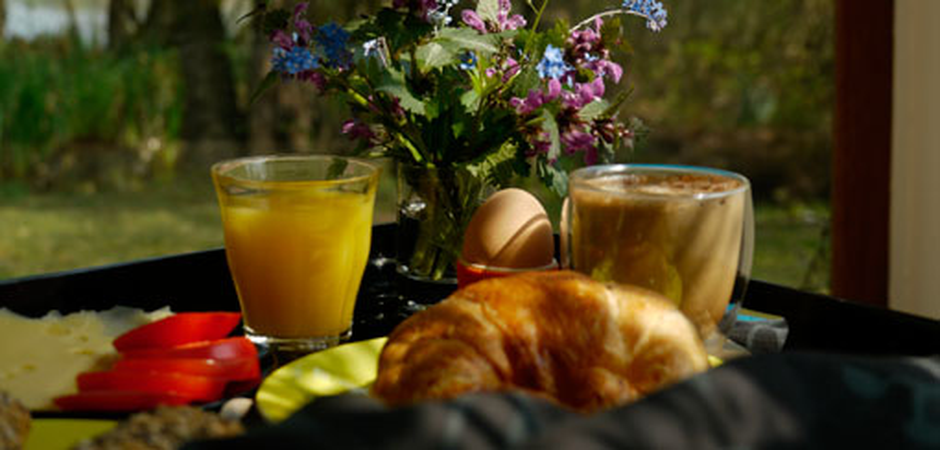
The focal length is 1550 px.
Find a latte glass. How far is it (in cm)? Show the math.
Position in the image: (664, 235)
Edge pixels: (570, 196), (749, 270)
Apparent span = sqrt((749 - 570)**2 + (270 - 196)**2) = 194 px
Physical span ~ 8.6 cm
Distance = focal length * physical span / apparent span = 1550 * 8.6 / 194 = 68.7 cm
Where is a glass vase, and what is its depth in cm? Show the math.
Position in the image: (434, 220)
Edge pixels: (421, 281), (446, 168)
Apparent span = sqrt((446 - 421)**2 + (281 - 168)**2) = 116 px
Physical span ~ 6.1 cm
Distance = focal length * physical span / apparent span = 1550 * 6.1 / 116 = 81.5 cm
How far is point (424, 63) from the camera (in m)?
0.766
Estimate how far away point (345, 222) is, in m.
0.756
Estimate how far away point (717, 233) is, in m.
0.691
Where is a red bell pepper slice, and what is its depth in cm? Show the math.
Position in the image: (153, 384)
Edge pixels: (78, 378), (223, 388)
Apparent span = sqrt((223 - 78)**2 + (388 - 378)**2) = 145 px
Physical span ~ 6.3 cm
Distance = focal length * physical span / apparent span = 1550 * 6.3 / 145 = 67.3 cm
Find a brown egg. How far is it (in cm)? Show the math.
Position in the image: (509, 233)
Edge pixels: (463, 240), (550, 227)
Apparent span = sqrt((550 - 463)**2 + (240 - 227)**2) = 88 px
Physical span ~ 4.4 cm
Distance = focal length * physical span / apparent span = 1550 * 4.4 / 88 = 77.5 cm
